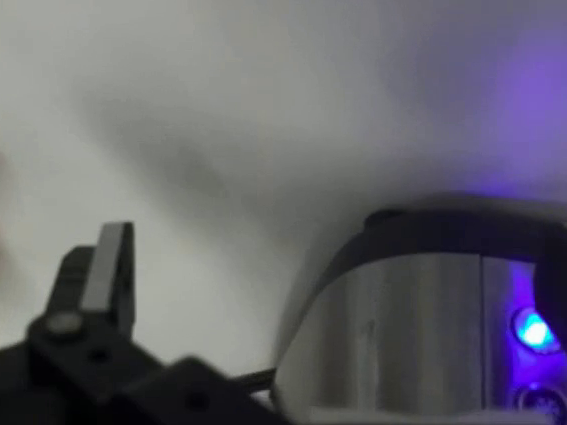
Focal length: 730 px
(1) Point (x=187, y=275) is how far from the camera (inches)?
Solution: ~10 in
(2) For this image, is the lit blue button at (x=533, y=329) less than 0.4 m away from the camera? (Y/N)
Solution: Y
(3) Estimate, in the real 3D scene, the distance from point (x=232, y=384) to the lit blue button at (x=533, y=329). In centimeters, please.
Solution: ~8 cm
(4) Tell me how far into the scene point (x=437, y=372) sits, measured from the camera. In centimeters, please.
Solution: ~15 cm
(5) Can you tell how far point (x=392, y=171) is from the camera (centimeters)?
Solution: ~19 cm
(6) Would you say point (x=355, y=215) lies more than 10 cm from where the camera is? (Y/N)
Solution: Y
